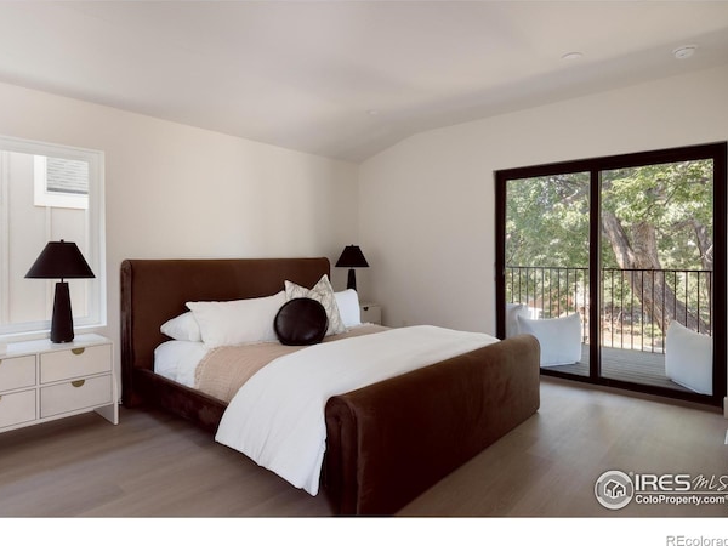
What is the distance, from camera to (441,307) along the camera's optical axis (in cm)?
481

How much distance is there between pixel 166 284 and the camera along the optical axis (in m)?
3.53

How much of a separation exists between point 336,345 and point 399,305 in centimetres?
242

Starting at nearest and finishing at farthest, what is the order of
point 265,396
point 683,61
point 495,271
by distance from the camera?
1. point 265,396
2. point 683,61
3. point 495,271

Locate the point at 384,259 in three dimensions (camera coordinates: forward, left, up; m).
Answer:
(5.31, -0.24, 0.17)

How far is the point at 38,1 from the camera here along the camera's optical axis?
2.18m

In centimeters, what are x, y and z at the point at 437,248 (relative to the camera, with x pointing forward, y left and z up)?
(483, -80, 27)

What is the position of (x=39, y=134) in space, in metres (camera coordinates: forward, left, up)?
(3.03, 2.26, 0.97)

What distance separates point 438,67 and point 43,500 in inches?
137

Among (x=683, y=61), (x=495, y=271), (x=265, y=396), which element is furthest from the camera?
(x=495, y=271)

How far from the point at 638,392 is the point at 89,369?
14.0 ft

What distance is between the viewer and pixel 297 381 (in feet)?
7.46

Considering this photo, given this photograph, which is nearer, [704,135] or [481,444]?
[481,444]

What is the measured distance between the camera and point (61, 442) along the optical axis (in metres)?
2.77

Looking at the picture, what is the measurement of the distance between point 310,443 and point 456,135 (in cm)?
365

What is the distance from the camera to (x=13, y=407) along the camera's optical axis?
2590mm

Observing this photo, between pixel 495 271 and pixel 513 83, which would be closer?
pixel 513 83

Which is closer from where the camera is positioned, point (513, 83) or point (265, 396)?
point (265, 396)

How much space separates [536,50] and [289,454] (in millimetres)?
2888

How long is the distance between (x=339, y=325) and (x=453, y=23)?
231 centimetres

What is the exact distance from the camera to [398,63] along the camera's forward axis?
309 centimetres

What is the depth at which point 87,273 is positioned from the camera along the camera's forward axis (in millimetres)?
2917

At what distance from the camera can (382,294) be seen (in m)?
5.34
